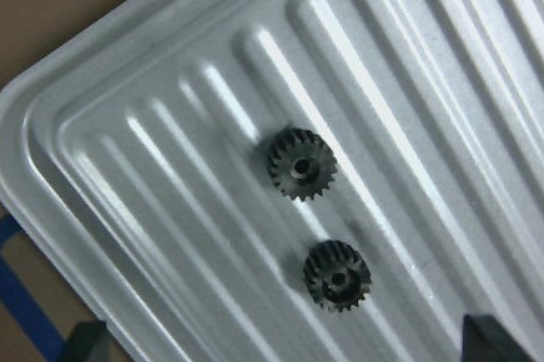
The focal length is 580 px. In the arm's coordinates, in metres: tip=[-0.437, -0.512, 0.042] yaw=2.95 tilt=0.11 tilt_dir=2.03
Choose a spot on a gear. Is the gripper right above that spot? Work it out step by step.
Gear: at (337, 273)
Spot straight below the gripper: (265, 270)
Error right in the picture ~ 0.025 m
Error up in the picture ~ 0.000 m
Picture right, in the arm's axes = (cos(yaw), sin(yaw)) = (cos(2.95), sin(2.95)) = (-0.982, 0.190)
Picture up, in the arm's axes = (-sin(yaw), cos(yaw)) = (-0.190, -0.982)
Move = error right * picture right + error up * picture up = 0.025 * (-0.982, 0.190) + 0.000 * (-0.190, -0.982) = (-0.025, 0.005) m
New position = tip + move = (-0.437, -0.512) + (-0.025, 0.005) = (-0.462, -0.507) m
Distance to move = sqrt((-0.025)**2 + 0.005**2) = 0.025 m
Lined up (within 0.02 m)? 0.025 >= 0.02, so no
